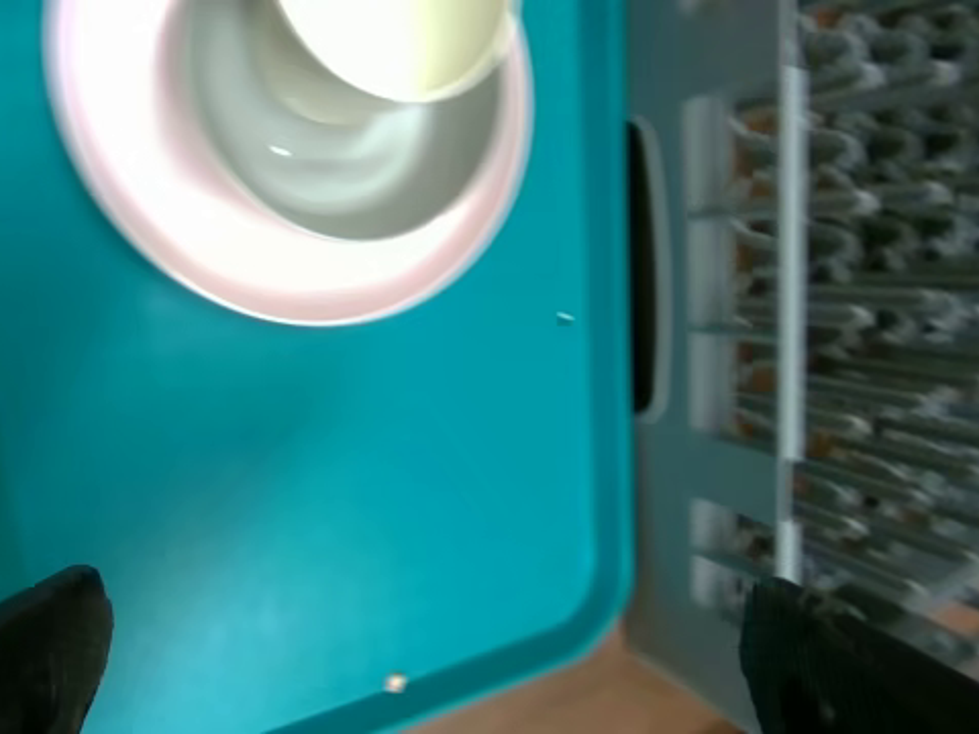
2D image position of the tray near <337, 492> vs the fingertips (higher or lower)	higher
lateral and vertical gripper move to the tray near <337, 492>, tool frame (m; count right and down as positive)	-0.041, 0.114
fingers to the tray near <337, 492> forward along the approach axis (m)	0.179
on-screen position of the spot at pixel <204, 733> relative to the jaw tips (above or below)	below
